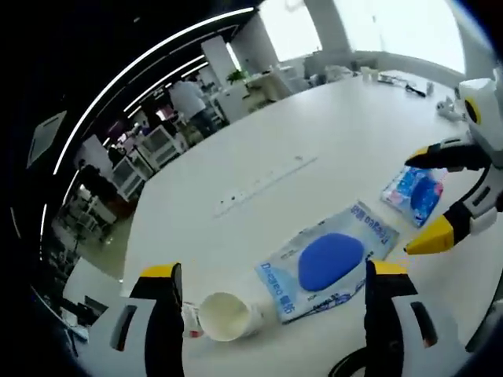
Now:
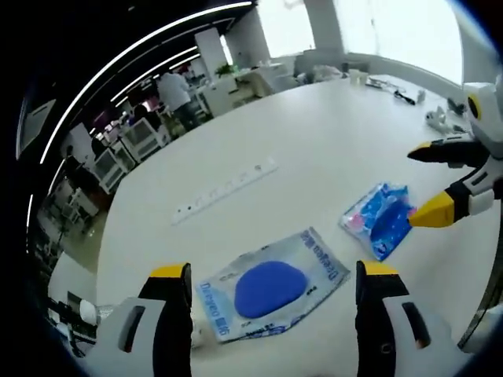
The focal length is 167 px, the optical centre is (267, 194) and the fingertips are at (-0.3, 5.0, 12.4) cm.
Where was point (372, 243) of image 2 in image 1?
[412, 211]
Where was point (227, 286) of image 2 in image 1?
[288, 263]
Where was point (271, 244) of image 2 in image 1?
[326, 219]
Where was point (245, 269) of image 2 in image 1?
[306, 245]
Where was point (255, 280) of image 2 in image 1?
[316, 254]
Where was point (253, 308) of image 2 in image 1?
[317, 280]
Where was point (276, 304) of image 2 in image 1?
[339, 273]
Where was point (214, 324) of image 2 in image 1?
[278, 304]
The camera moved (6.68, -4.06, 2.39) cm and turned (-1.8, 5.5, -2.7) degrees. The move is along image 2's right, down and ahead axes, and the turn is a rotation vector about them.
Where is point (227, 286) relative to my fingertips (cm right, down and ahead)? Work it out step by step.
In image 1: (288, 263)
Lens distortion: too large to triangulate
Estimated depth: about 22.4 cm
Right of the camera: about -6.2 cm
Down from the camera: about 14.2 cm
From the fingertips = (right, down, depth) - fingertips = (-6.2, 14.2, 22.4) - (-0.3, 5.0, 12.4) = (-5.9, 9.2, 10.0) cm
Between the fingers? no
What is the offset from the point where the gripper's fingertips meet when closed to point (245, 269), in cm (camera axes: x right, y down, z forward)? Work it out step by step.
In image 1: (306, 245)
Lens distortion: too large to triangulate
Estimated depth: about 23.7 cm
Right of the camera: about -3.4 cm
Down from the camera: about 11.6 cm
From the fingertips = (right, down, depth) - fingertips = (-3.4, 11.6, 23.7) - (-0.3, 5.0, 12.4) = (-3.1, 6.6, 11.3) cm
Between the fingers? no
